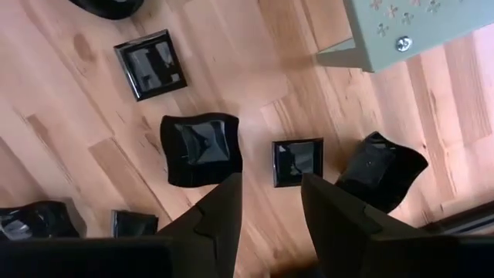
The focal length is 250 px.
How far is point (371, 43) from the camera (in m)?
0.157
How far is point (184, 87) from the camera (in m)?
0.293
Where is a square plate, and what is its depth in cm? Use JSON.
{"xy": [147, 54], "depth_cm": 27.2}
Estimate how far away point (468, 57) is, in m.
0.294
